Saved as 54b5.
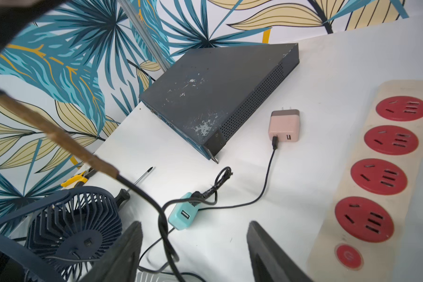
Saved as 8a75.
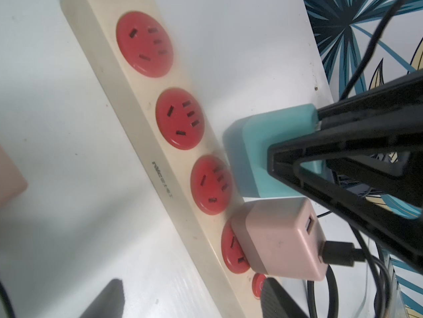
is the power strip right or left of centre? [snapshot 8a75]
left

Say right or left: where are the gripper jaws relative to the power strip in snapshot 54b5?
left

